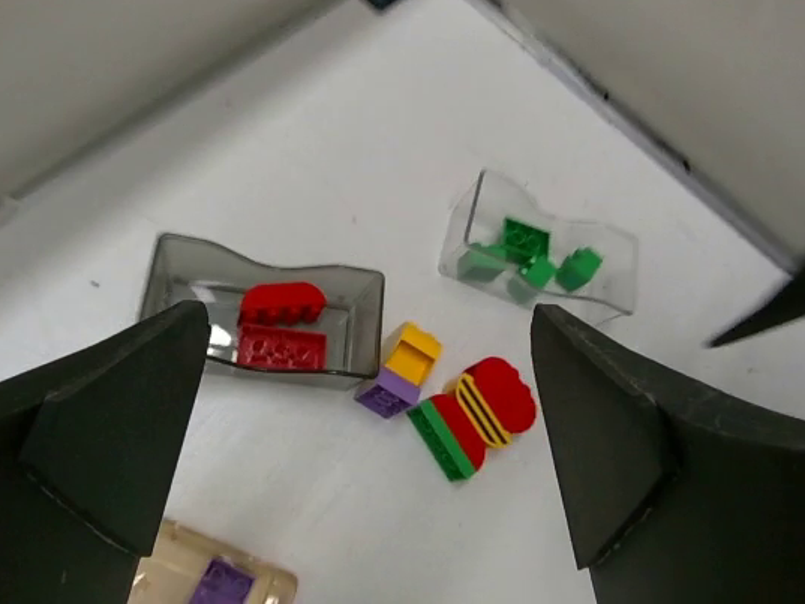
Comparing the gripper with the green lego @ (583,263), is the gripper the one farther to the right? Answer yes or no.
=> No.
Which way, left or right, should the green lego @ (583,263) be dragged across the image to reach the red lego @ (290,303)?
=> left
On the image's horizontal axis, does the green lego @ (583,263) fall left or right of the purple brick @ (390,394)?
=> right
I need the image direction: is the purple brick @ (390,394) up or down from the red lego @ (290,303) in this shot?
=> down
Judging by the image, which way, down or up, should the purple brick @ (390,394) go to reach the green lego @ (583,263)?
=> up
